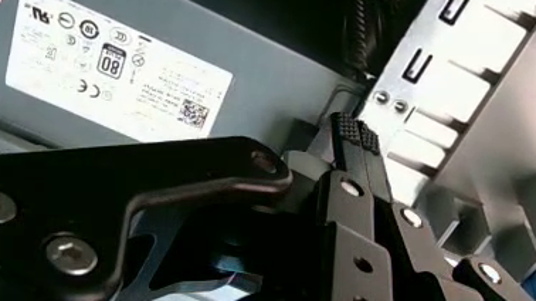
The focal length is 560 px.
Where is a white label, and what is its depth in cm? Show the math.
Location: (78, 60)
Edges: (14, 31), (213, 122)
Size in the image = √((213 - 14)² + (122 - 31)²) = 219 px
True size ≈ 7.7 cm
Distance = focal length · true size / size in the image = 560 · 7.7 / 219 = 19.7 cm
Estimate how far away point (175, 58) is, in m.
0.202
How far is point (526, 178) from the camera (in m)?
0.395
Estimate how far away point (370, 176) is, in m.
0.138
